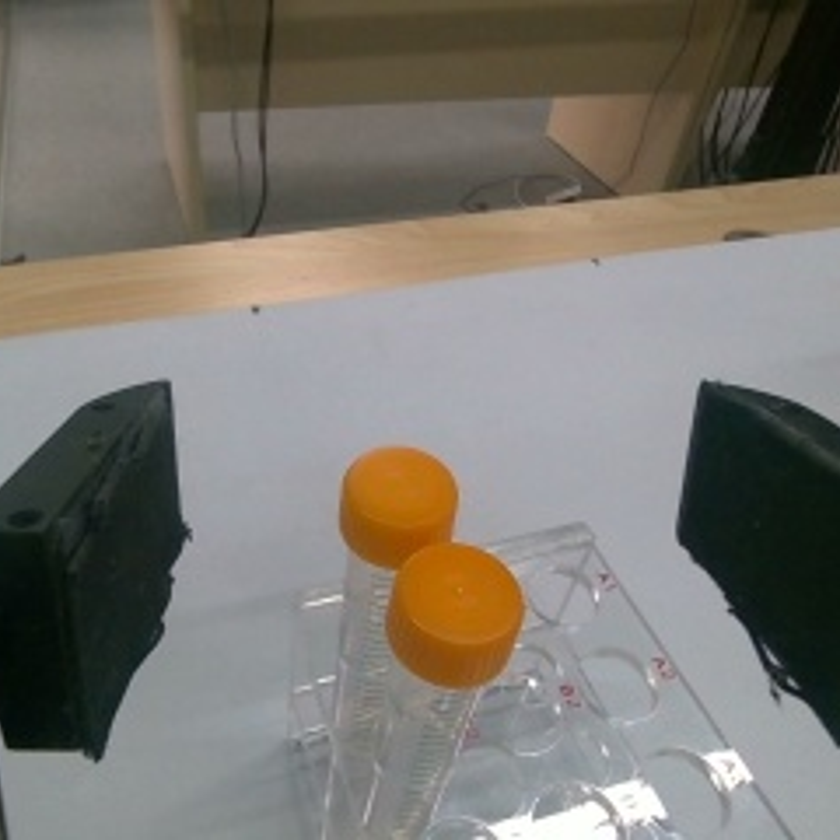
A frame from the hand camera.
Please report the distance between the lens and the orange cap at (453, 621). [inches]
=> I'd estimate 4.5 inches.
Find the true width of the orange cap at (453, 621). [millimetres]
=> Something like 19 millimetres.
